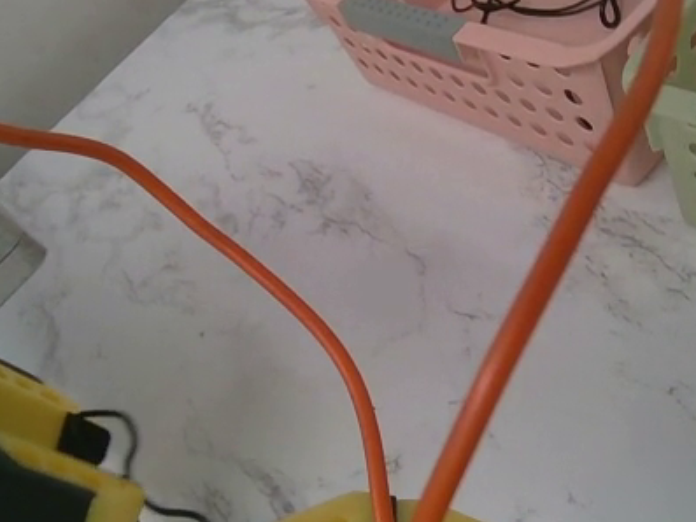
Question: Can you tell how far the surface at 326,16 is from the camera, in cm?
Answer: Around 36.7 centimeters.

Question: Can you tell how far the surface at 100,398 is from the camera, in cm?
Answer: Around 36.9 centimeters.

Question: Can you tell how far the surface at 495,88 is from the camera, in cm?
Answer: Around 28.9 centimeters.

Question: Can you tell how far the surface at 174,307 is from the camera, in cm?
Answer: Around 38.3 centimeters.

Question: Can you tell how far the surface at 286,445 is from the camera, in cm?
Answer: Around 29.5 centimeters.

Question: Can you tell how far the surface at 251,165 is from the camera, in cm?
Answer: Around 42.7 centimeters.

